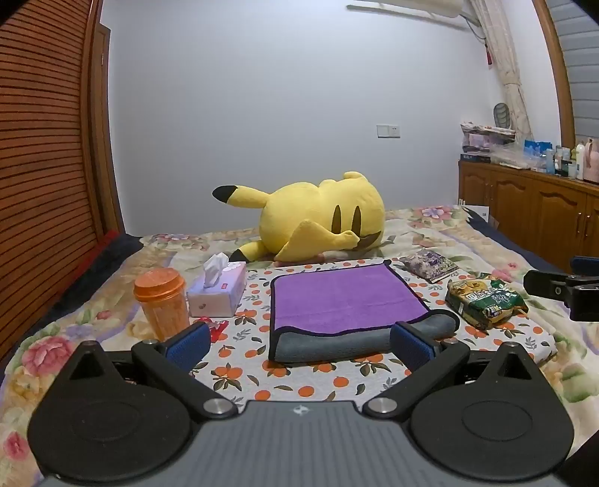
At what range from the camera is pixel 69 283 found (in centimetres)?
60.4

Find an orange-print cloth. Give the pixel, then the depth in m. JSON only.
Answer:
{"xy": [300, 378], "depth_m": 0.356}

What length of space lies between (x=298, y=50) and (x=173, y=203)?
54.03 inches

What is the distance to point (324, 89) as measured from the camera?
1.606m

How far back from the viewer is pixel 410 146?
177.2cm

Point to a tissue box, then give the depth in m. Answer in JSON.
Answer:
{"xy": [219, 290], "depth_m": 0.503}

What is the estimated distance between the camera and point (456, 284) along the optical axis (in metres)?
0.478

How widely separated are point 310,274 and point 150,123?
1.705 m

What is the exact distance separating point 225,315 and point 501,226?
5.711 feet

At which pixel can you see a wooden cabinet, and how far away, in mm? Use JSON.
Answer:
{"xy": [532, 210], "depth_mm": 1133}

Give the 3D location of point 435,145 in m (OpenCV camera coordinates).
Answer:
(0.993, -0.846, 1.774)

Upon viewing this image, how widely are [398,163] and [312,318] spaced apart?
1674 millimetres

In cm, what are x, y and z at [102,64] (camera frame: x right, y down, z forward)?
(-143.6, -139.8, 121.8)

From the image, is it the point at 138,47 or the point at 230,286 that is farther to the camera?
the point at 138,47

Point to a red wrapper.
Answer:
[214, 327]

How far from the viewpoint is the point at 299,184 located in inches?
32.63

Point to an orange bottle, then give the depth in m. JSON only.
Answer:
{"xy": [162, 304], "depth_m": 0.350}

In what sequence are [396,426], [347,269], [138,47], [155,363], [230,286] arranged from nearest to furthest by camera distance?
[396,426]
[155,363]
[230,286]
[347,269]
[138,47]

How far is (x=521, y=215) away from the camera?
123.3cm

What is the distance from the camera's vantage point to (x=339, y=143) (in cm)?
174.1

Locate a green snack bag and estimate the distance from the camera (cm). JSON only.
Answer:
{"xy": [485, 300], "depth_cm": 41.9}

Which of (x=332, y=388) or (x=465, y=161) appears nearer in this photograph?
(x=332, y=388)

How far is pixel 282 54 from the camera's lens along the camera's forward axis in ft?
4.894
